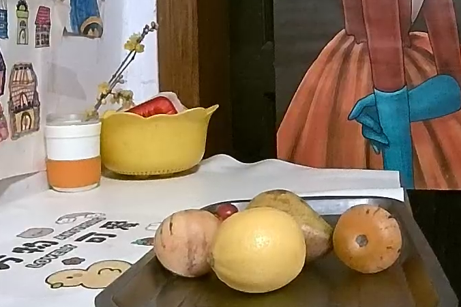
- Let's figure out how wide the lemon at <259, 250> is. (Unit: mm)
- approx. 58mm
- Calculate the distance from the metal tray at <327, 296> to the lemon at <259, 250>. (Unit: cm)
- approx. 5.2cm
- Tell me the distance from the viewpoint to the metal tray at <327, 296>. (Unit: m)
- approx. 0.312m
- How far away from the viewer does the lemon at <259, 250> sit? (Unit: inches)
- approx. 12.1in
